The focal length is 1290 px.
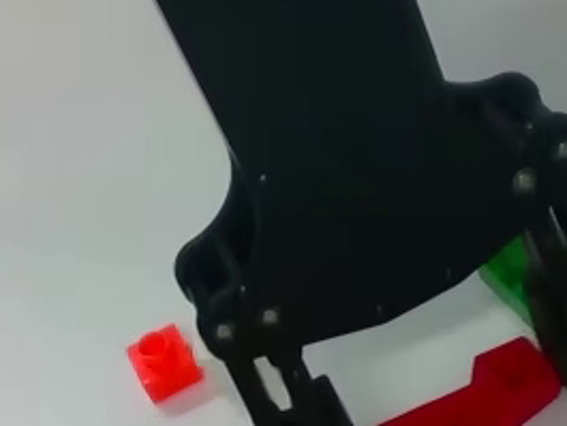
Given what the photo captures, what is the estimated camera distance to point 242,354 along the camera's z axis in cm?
26.5

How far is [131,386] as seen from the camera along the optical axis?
35.5cm

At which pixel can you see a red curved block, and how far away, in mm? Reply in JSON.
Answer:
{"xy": [465, 418], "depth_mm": 305}

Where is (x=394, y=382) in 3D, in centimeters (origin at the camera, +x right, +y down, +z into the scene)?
(2.9, 4.3, 33.0)

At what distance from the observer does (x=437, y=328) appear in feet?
1.108

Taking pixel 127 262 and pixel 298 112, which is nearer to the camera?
pixel 298 112

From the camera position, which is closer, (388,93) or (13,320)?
(388,93)

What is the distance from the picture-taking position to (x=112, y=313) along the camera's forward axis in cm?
37.5

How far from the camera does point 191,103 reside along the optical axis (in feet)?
1.398

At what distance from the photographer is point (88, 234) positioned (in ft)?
1.312

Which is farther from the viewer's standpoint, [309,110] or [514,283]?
[514,283]

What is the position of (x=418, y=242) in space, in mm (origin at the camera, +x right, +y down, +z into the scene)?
(26, 6, 251)

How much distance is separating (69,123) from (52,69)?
1.22 inches

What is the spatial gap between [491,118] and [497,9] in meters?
0.175

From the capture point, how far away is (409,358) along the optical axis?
0.334 m

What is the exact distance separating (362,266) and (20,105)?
0.755 ft

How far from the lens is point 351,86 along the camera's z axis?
0.753 ft
